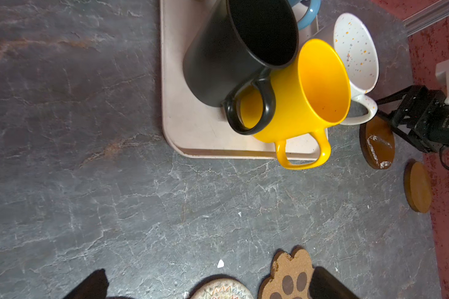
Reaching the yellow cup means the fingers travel 126mm to the right, 54mm up and 196mm forward.
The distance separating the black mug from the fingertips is 160mm.
